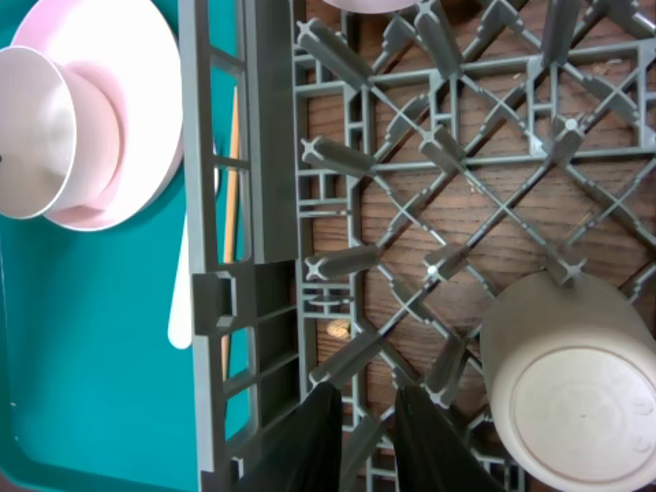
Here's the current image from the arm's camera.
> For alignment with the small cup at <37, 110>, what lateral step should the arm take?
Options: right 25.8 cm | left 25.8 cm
left 25.8 cm
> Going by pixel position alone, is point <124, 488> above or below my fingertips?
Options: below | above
below
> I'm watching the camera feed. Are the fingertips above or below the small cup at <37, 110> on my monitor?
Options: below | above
below
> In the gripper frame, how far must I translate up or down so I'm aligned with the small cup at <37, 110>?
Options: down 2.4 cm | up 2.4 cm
up 2.4 cm
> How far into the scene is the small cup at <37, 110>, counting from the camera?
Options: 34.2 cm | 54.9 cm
34.2 cm
